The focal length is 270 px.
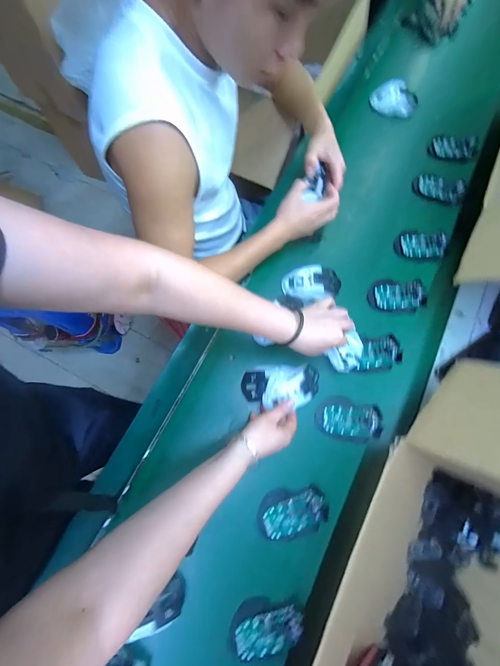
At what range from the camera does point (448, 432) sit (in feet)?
1.16

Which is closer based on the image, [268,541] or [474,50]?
[268,541]

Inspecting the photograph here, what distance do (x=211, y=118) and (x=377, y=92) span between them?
0.56m

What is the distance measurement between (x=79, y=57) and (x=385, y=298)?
107.9 cm

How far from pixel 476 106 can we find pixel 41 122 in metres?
2.22

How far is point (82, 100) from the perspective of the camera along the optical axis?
40.99 inches

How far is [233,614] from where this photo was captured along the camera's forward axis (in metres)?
0.41

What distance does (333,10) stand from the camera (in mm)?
760

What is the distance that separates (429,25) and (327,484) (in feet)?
4.07

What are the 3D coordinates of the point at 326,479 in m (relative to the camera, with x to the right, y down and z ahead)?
(0.130, 0.249, 0.459)

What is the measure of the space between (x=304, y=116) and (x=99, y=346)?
1.14 meters

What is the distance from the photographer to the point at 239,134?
25.30 inches

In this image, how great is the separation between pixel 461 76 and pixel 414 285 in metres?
1.02

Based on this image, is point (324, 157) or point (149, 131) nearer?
point (149, 131)

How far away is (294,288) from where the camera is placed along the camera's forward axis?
21.28 inches

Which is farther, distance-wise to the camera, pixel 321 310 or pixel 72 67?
pixel 72 67

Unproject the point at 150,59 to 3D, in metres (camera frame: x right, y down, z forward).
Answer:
(-0.118, -0.324, 0.320)

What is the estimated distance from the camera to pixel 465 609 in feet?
1.23

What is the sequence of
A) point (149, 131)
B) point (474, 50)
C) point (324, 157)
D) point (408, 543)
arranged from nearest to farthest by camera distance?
point (149, 131) → point (408, 543) → point (324, 157) → point (474, 50)

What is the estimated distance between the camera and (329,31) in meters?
0.82

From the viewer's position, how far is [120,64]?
0.32m

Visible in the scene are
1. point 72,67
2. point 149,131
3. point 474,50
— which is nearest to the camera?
point 149,131

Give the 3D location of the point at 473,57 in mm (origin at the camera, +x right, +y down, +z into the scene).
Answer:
(829, -1024, 1003)
